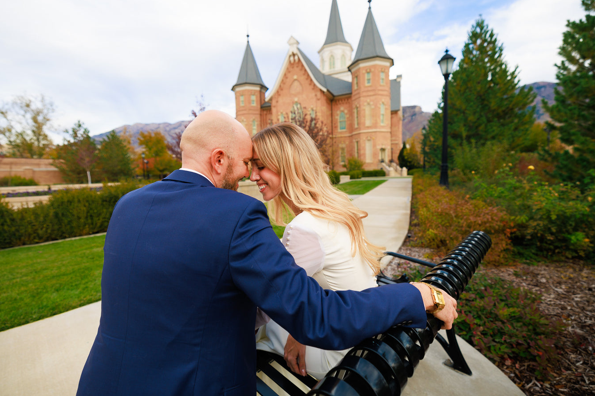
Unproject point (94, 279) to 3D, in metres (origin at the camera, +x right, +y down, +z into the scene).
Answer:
(-3.43, 1.37, 4.57)

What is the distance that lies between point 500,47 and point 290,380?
72.2ft

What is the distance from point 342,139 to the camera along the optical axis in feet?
117

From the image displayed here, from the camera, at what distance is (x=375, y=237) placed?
599 cm

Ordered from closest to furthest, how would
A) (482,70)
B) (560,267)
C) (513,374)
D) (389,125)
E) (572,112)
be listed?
(513,374), (560,267), (572,112), (482,70), (389,125)

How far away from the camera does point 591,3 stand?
30.4 feet

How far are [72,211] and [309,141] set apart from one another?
937cm

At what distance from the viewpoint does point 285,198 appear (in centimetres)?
188

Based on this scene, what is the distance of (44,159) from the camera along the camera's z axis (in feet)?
108

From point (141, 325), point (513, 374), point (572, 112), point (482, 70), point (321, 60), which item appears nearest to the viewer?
point (141, 325)

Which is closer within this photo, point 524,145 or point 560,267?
point 560,267

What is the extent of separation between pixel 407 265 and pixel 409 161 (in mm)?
33647

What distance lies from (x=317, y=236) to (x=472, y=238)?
179 centimetres

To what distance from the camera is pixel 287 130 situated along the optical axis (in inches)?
71.9

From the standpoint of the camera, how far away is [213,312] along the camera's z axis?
1059mm

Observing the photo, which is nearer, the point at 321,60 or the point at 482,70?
the point at 482,70

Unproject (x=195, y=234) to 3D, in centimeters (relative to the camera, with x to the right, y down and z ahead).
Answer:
(-38, 13, 100)

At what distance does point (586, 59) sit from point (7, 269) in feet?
57.9

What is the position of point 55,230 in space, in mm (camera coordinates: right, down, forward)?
(-7062, 941, 7850)

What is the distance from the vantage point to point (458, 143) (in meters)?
16.2

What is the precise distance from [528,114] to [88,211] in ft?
79.1

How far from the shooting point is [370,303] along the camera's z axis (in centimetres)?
101

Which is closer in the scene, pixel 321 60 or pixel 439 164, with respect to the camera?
pixel 439 164
